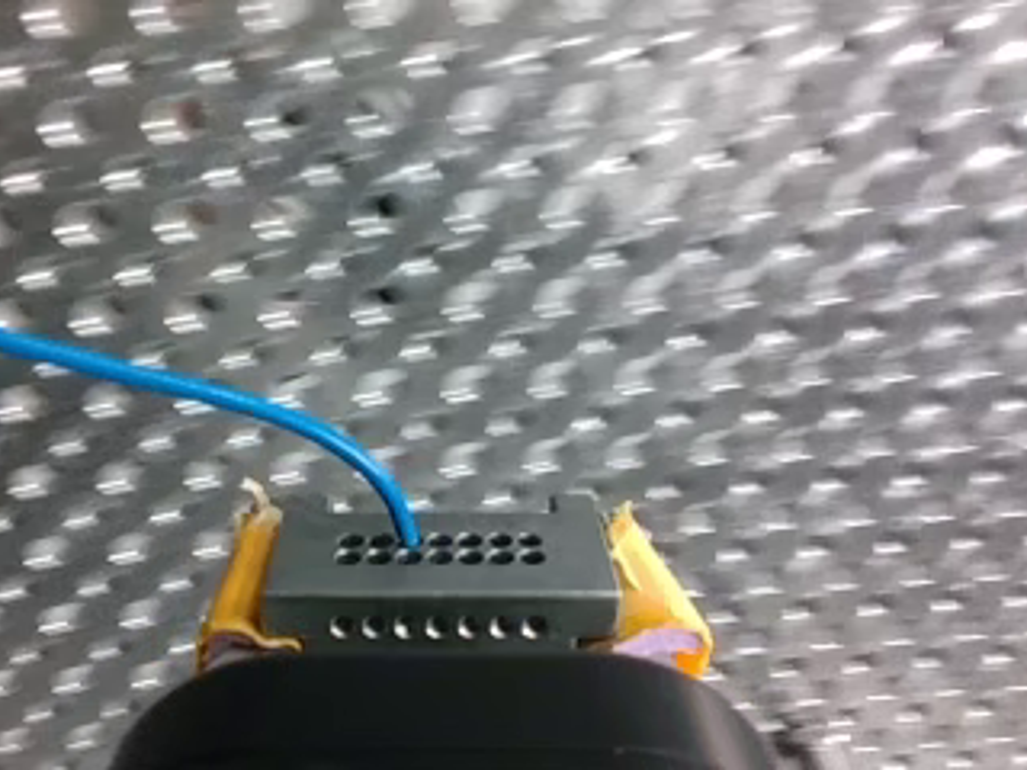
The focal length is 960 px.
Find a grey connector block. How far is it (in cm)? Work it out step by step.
Pixel: (508, 585)
Opposite edges: (270, 574), (610, 570)
Size in pixels = sqrt((610 - 270)^2 + (574 - 570)^2) = 340 px
True size: about 4.0 cm
Distance = focal length * true size / size in pixels = 960 * 4.0 / 340 = 11.3 cm
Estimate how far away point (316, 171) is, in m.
0.201
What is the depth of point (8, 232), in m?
0.202
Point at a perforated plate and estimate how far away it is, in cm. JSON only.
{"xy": [653, 251], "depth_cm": 21.1}
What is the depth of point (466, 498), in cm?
23.8
